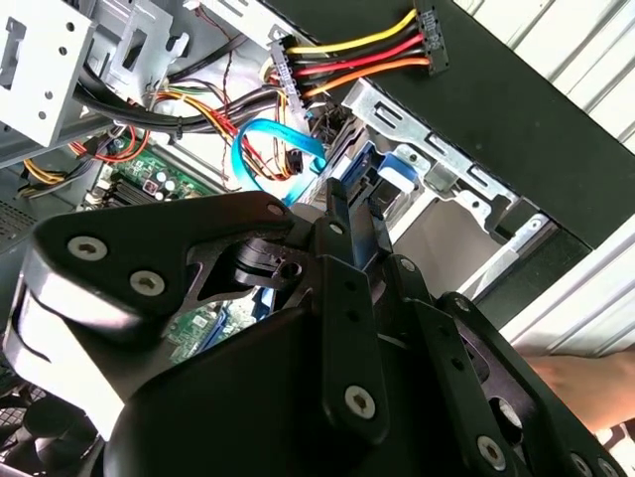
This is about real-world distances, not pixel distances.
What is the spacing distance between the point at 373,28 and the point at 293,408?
0.124m

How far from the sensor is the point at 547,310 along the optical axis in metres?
0.385

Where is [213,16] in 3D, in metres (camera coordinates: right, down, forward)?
(-0.076, -0.163, 0.289)

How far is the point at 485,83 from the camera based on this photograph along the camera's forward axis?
0.140m

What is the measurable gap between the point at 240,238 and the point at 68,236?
1.52 inches

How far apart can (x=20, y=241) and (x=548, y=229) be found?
356 millimetres

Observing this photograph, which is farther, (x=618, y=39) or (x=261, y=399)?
(x=618, y=39)

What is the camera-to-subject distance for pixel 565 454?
7.8 cm

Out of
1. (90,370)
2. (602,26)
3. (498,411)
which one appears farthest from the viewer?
(602,26)

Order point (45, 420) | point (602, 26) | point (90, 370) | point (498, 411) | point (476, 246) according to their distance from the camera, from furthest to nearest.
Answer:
point (45, 420)
point (602, 26)
point (476, 246)
point (498, 411)
point (90, 370)

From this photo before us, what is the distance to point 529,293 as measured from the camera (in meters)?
0.175

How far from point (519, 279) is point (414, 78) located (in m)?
0.099

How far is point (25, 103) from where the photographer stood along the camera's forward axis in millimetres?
166

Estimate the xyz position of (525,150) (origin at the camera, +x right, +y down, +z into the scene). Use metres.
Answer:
(0.080, -0.033, 0.149)

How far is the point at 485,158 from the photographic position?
151 mm

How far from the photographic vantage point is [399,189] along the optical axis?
180 mm

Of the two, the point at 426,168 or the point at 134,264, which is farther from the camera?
the point at 426,168

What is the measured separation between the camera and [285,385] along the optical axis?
7.0 cm

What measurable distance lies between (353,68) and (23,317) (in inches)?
4.59

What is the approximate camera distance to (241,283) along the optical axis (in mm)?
109

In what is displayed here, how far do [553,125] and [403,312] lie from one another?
9.8 cm

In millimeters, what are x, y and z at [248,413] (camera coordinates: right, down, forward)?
(-11, 28, 63)

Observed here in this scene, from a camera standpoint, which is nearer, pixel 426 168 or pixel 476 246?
pixel 426 168
